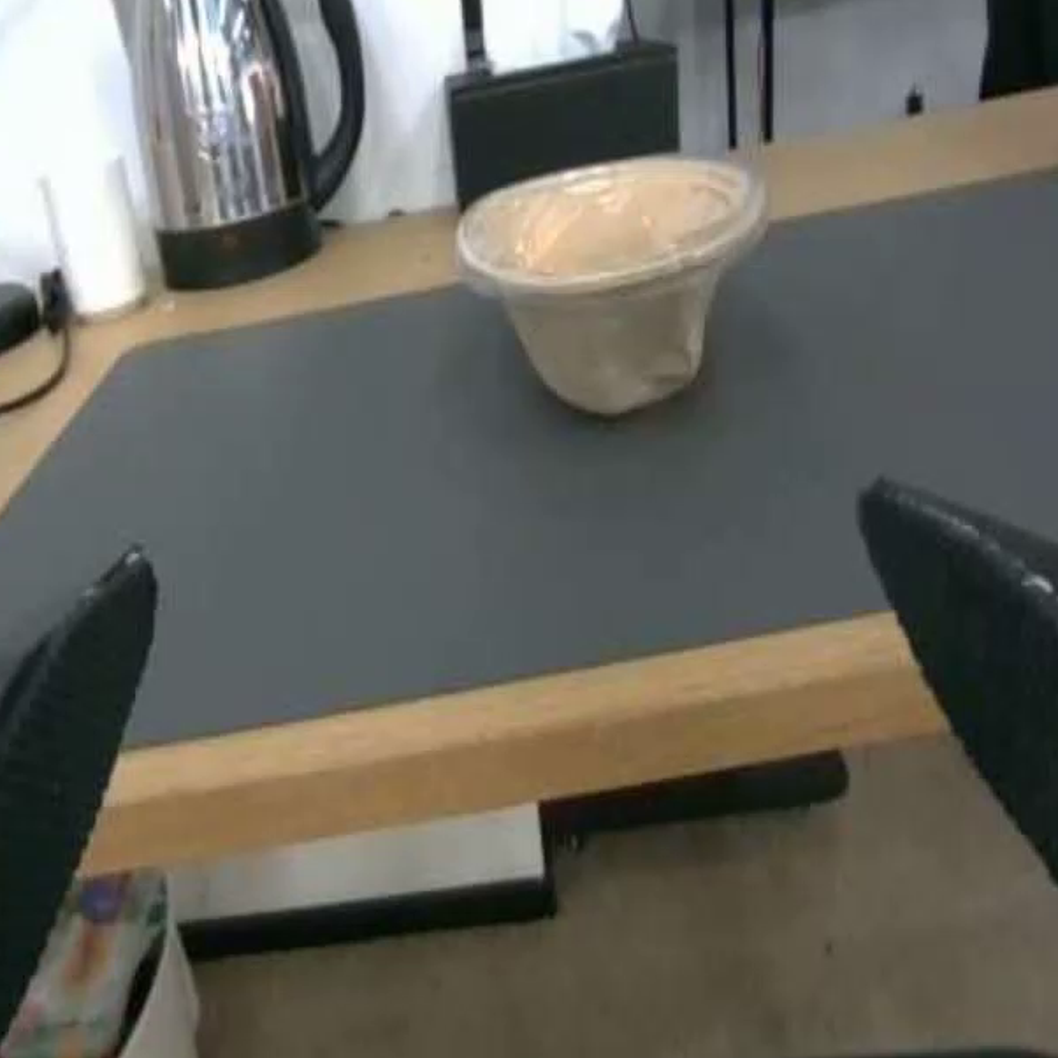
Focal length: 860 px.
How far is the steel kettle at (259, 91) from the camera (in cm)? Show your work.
Physical span: about 19.7 cm
Edges: (136, 103), (362, 82)
Span in pixels = sqrt((362 - 136)^2 + (103 - 82)^2) = 227 px
Distance from the camera = focal length * physical span / span in pixels = 860 * 19.7 / 227 = 74.6 cm
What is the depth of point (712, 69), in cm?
273.1
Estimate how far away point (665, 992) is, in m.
1.056
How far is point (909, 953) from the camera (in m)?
1.046
